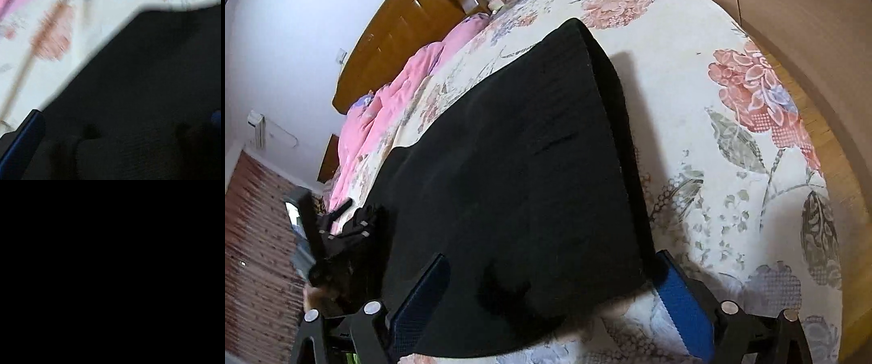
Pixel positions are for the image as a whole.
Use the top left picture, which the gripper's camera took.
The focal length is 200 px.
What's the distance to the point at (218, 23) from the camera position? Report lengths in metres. 0.13 m
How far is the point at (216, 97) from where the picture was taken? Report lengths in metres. 0.12 m
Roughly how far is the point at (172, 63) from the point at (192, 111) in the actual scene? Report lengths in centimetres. 4 cm
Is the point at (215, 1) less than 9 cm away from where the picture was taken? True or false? false
